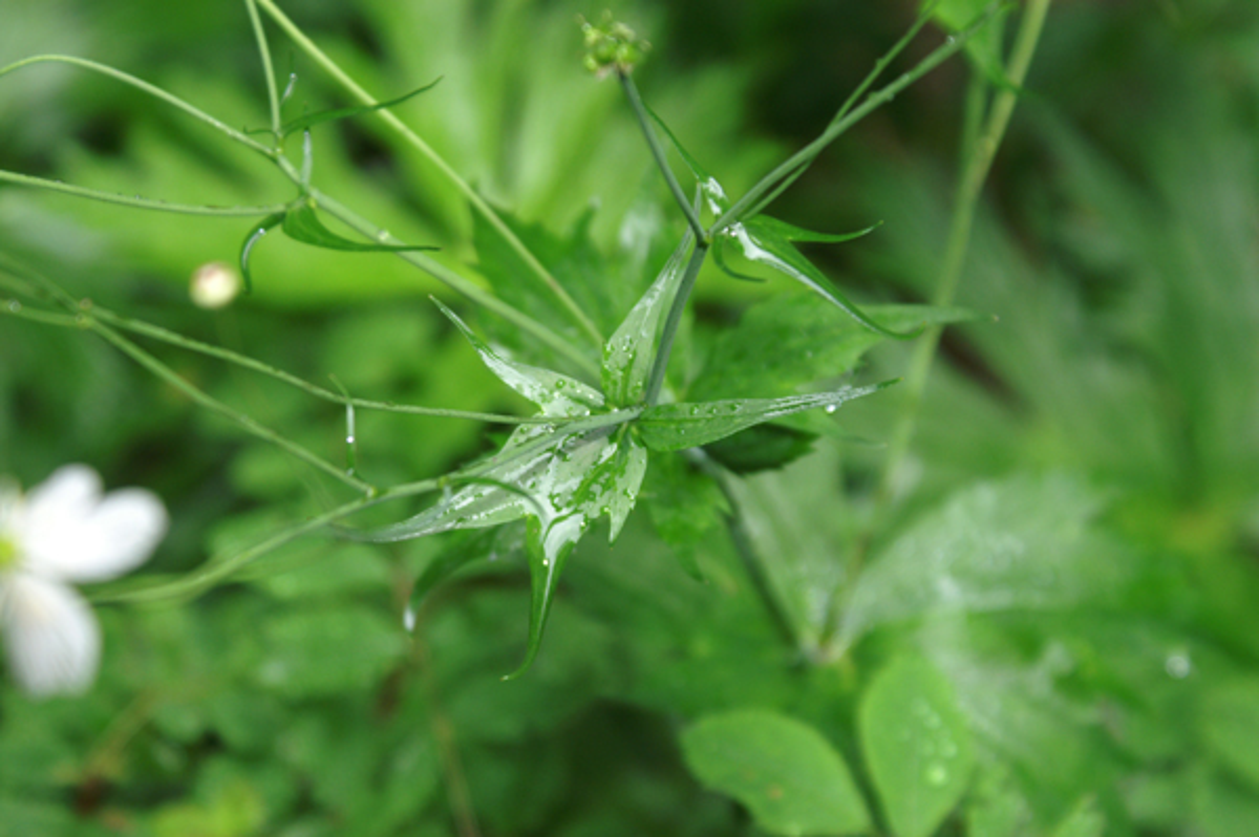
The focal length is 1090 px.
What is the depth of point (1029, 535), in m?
0.24
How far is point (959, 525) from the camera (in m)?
0.24
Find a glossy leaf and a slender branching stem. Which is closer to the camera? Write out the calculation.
Glossy leaf: pixel (993, 556), depth ≈ 24.0 cm
Slender branching stem: pixel (294, 378), depth ≈ 14.7 cm
Comparison: 14.7 < 24.0
Closer: slender branching stem
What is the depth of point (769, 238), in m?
0.14
